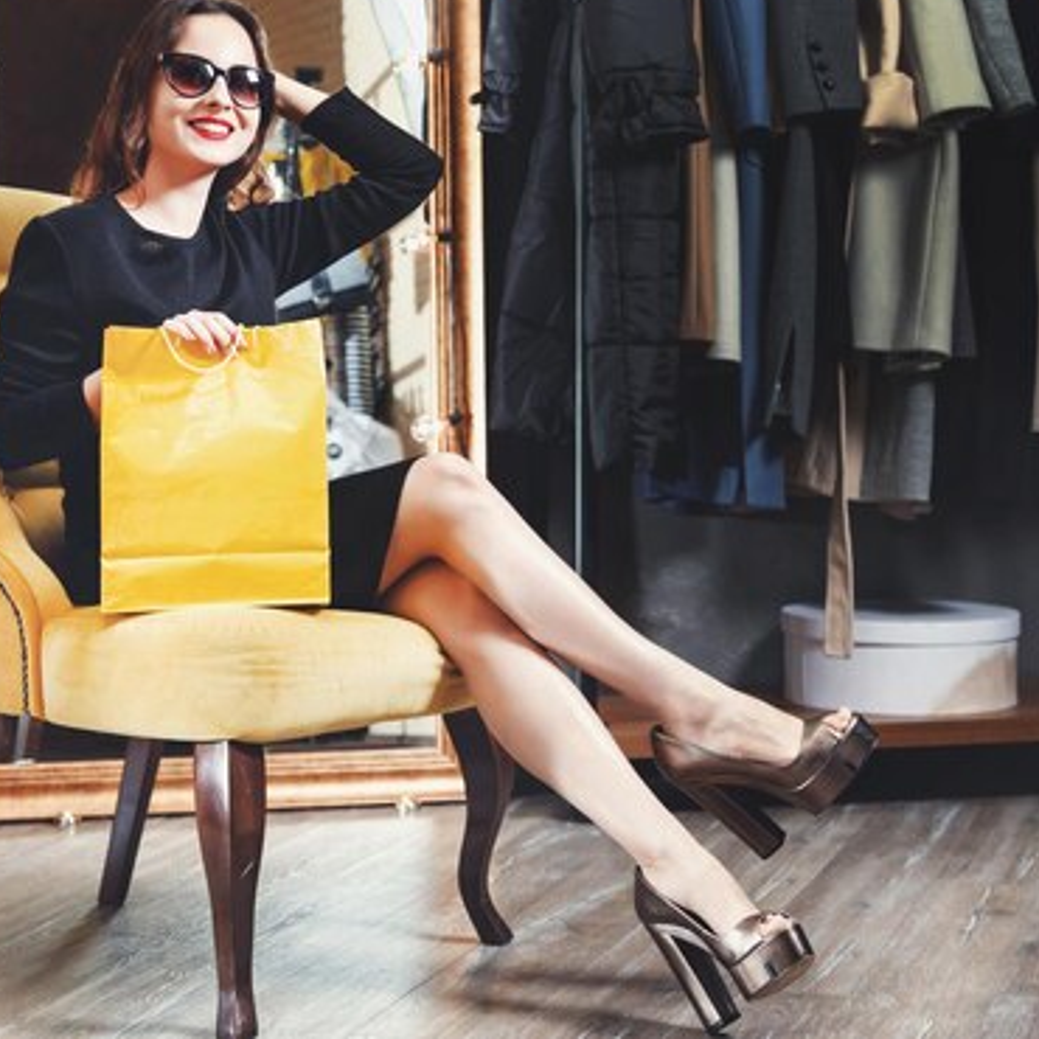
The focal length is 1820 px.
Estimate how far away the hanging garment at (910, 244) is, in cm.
278.9
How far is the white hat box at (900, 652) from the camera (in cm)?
300.0
